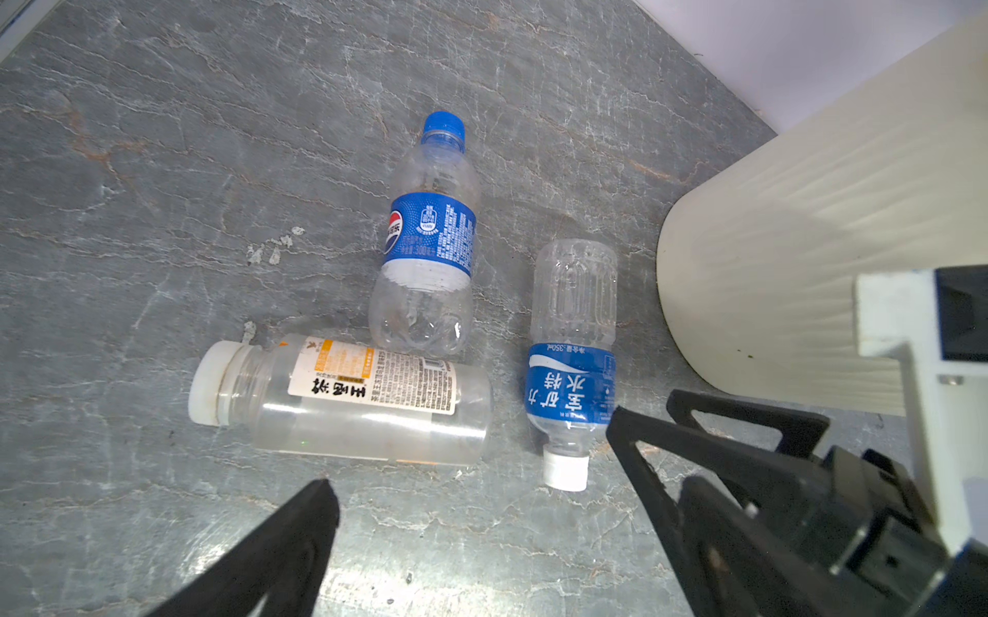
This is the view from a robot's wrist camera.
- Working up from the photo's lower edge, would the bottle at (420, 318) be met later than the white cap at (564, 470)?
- yes
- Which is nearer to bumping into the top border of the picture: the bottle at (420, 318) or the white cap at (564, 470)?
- the bottle
